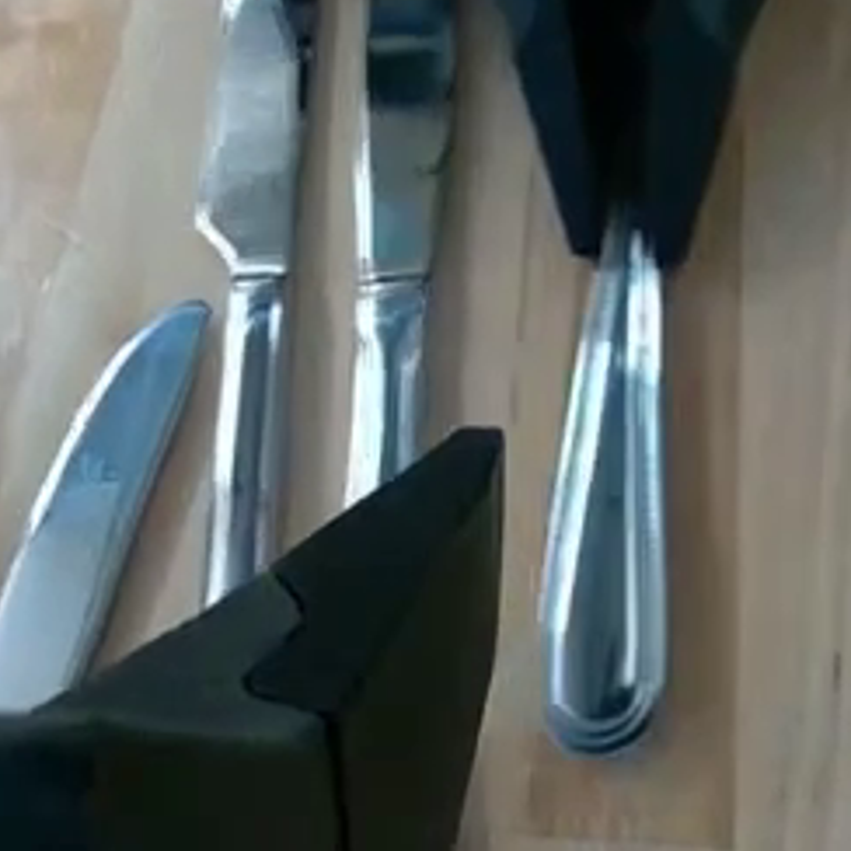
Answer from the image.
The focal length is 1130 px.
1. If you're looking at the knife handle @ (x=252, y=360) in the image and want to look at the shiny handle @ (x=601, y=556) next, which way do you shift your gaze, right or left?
right
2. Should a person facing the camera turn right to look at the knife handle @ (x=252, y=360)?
yes
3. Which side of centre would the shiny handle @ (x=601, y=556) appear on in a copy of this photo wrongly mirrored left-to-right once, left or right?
left
